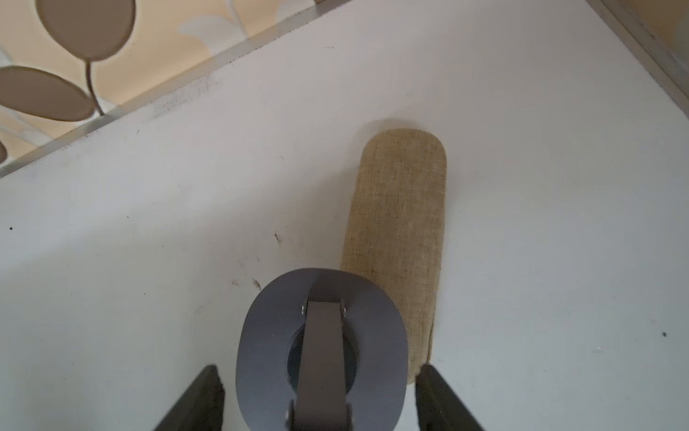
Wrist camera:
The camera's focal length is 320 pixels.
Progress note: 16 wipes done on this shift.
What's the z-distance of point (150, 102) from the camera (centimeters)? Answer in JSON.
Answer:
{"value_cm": 32.9}
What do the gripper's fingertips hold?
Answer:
Nothing visible
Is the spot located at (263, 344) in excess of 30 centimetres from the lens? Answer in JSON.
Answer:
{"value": false}
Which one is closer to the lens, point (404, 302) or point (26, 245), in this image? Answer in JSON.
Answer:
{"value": "point (404, 302)"}
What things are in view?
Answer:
In view are a long tan piece with rounded ends, a grey rounded piece with a bar across it, a flat surface, a leaf-patterned area and dark gripper fingers.
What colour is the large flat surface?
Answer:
The large flat surface is white.
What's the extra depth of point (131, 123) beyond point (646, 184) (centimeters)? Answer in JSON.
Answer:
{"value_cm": 9.5}
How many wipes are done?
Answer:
16 wipes are done.
